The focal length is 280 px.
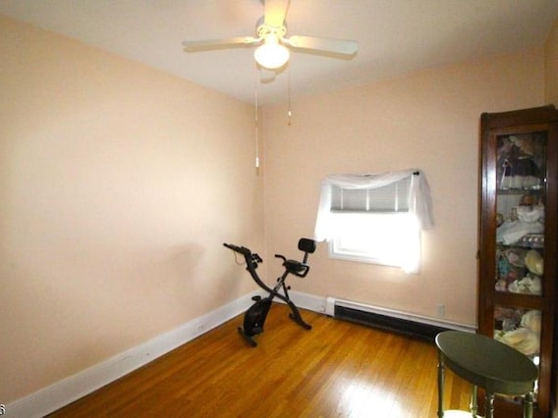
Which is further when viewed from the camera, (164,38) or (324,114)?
(324,114)

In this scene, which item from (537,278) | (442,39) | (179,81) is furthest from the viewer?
(179,81)

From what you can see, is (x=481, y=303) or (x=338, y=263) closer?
(x=481, y=303)

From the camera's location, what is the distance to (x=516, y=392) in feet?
3.84

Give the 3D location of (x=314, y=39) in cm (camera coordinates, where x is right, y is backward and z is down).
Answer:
(19, -154, -93)

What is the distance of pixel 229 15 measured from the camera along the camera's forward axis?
178 cm

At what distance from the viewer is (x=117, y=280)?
2.25 metres

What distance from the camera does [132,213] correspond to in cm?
235

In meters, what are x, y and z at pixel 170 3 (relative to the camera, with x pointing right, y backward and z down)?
(-0.66, -1.66, -1.24)

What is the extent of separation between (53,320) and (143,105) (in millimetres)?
1820

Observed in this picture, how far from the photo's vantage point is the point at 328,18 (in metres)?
1.85

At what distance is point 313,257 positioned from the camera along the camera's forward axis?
140 inches

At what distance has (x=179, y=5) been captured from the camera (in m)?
1.68

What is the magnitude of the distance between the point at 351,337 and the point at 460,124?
2.31 m

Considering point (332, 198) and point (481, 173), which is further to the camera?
point (332, 198)

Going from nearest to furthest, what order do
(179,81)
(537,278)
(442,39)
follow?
(537,278) → (442,39) → (179,81)

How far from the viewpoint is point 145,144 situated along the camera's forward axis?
96.0 inches

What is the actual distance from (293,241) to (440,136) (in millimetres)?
2001

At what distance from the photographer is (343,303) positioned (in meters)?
3.30

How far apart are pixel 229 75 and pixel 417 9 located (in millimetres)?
1636

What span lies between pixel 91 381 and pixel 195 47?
2.48 meters

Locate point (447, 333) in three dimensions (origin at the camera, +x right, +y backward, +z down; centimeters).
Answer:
(88, -150, 65)

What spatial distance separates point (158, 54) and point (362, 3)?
1589mm
